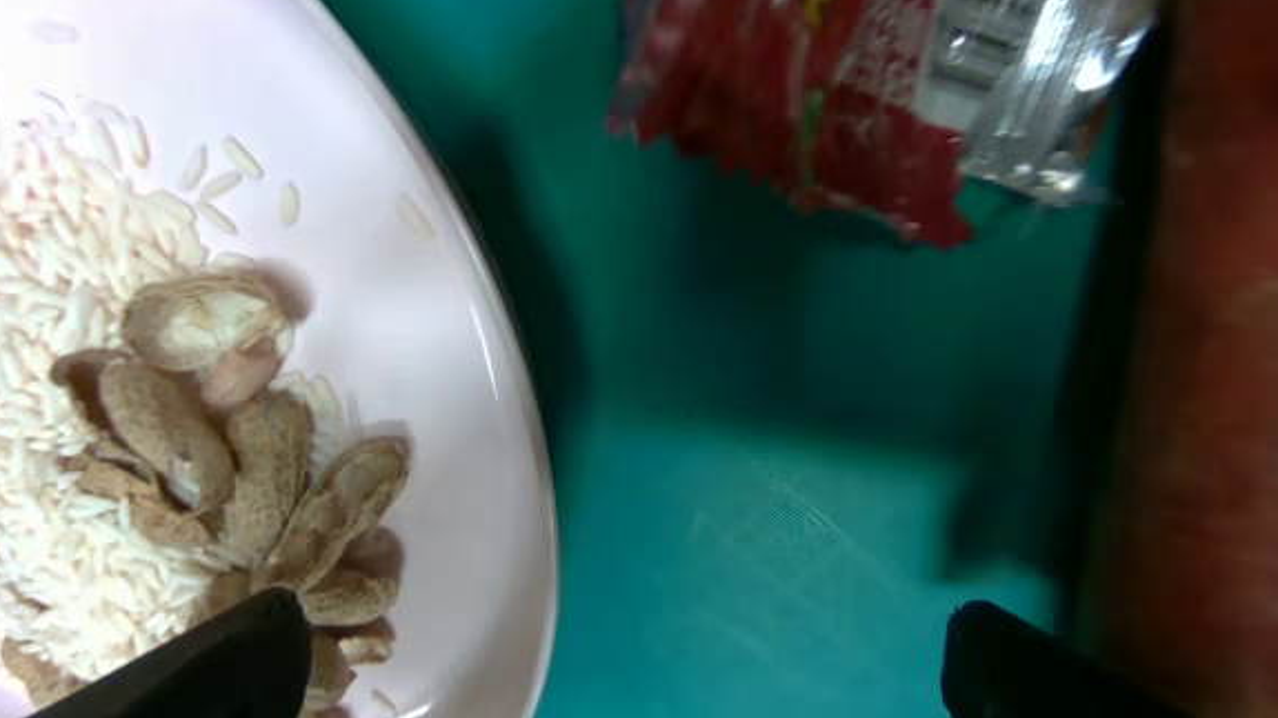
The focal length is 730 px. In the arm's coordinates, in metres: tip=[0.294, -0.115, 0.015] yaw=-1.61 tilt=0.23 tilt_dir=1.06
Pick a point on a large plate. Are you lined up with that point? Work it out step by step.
Large plate: pixel (214, 52)
Going straight down, the gripper lands at: (648, 550)
Offset right in the picture ≈ -0.059 m
Offset up in the picture ≈ 0.071 m
Picture right, in the arm's axes = (cos(yaw), sin(yaw)) = (cos(-1.61), sin(-1.61)) = (-0.039, -0.999)
Picture up, in the arm's axes = (-sin(yaw), cos(yaw)) = (0.999, -0.039)
Move = offset right · picture right + offset up · picture up = -0.059 · (-0.039, -0.999) + 0.071 · (0.999, -0.039) = (0.073, 0.056) m
New position = tip + move = (0.294, -0.115) + (0.073, 0.056) = (0.367, -0.059) m
Distance to move = √(0.073² + 0.056²) = 0.092 m
Lined up (within 0.02 m)? 0.092 ≥ 0.02, so no
